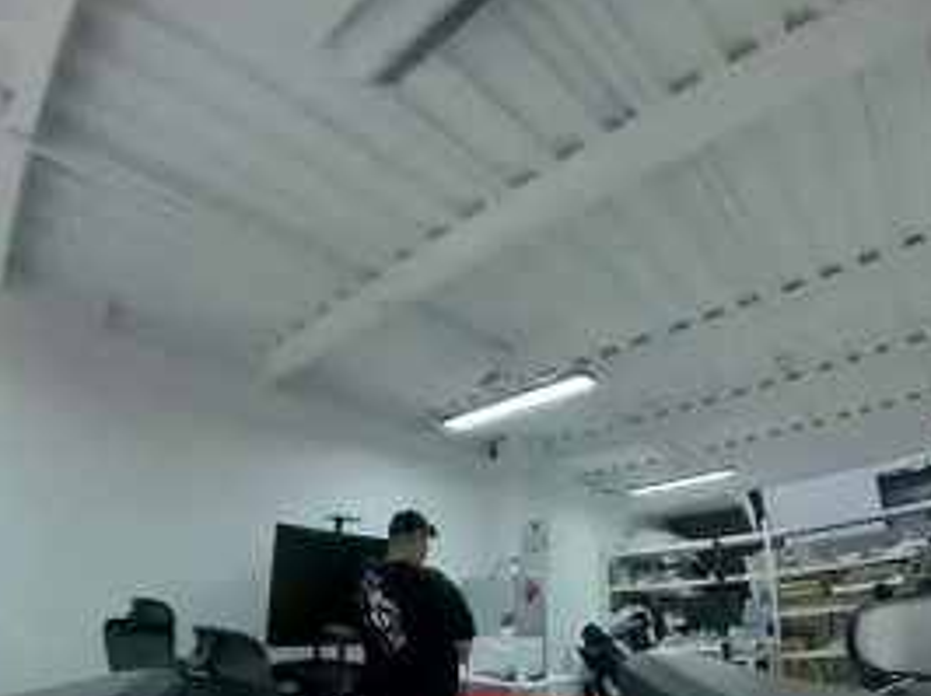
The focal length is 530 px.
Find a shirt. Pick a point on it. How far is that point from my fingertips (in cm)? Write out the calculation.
Where the fingertips would meet: pixel (441, 644), depth ≈ 11.0 cm
Shirt: pixel (411, 610), depth ≈ 224.3 cm
Forward = object depth - fingertip depth = 224.3 - 11.0 = 213.3 cm
Right of the fingertips ≈ 2.0 cm
Down from the fingertips ≈ 86.9 cm
Total distance = sqrt(forward^2 + right^2 + down^2) = sqrt(213.3^2 + 2.0^2 + 86.9^2) = 230.3 cm
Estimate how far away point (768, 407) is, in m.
4.146
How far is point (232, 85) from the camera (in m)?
1.717
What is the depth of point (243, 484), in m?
3.522
